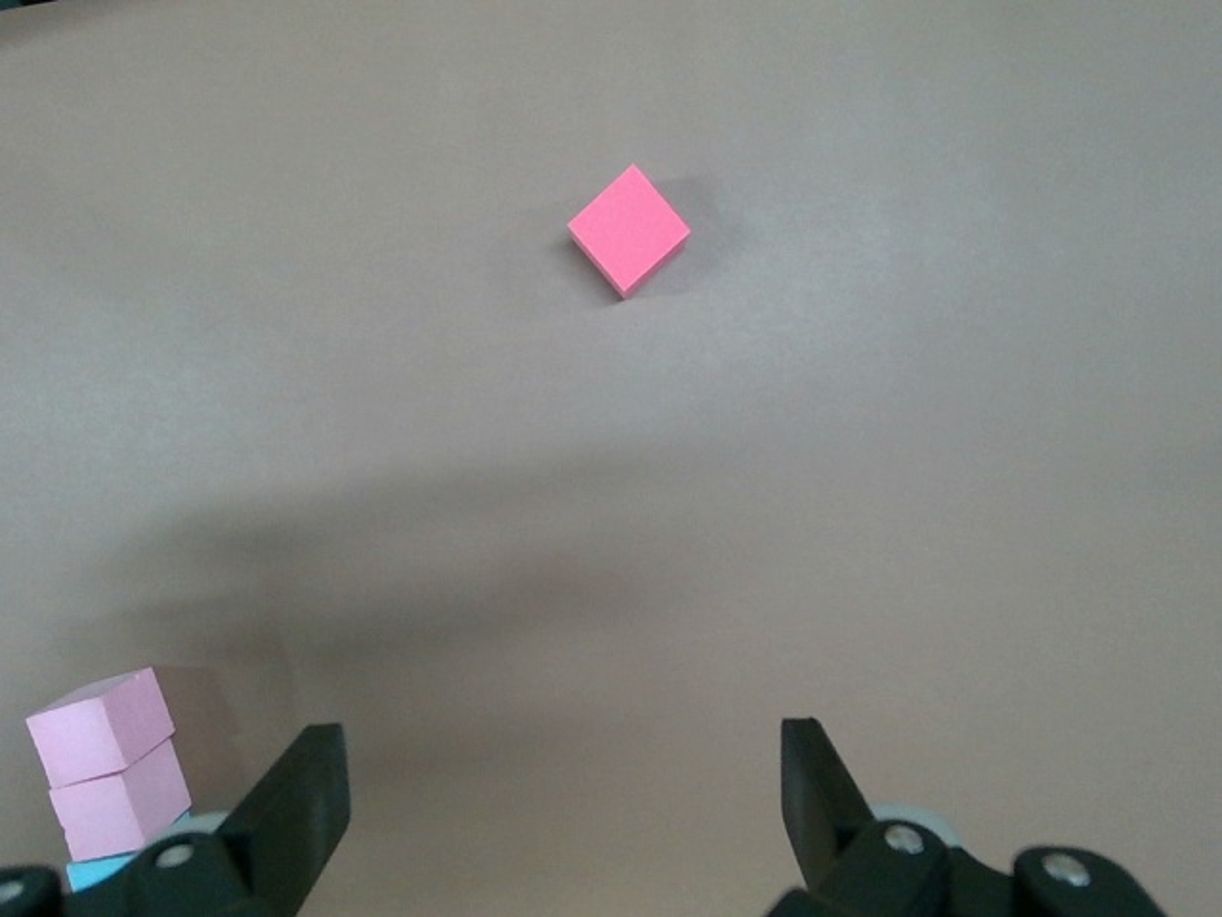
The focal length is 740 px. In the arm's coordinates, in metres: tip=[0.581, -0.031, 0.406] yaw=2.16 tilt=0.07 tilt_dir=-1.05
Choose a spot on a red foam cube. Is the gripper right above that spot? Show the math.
Red foam cube: pixel (629, 228)
Where the gripper would land: (633, 479)
Gap right in the image ≈ 0.001 m
Gap up in the image ≈ 0.176 m
Image right, in the arm's axes = (cos(yaw), sin(yaw)) = (cos(2.16), sin(2.16)) = (-0.556, 0.831)
Image up, in the arm's axes = (-sin(yaw), cos(yaw)) = (-0.831, -0.556)
Move = gap right × image right + gap up × image up = 0.001 × (-0.556, 0.831) + 0.176 × (-0.831, -0.556) = (-0.147, -0.097) m
Goal = tip + move = (0.581, -0.031) + (-0.147, -0.097) = (0.434, -0.128) m
Length of the move = √((-0.147)² + (-0.097)²) = 0.176 m
Lined up (within 0.02 m)? 0.176 ≥ 0.02, so no
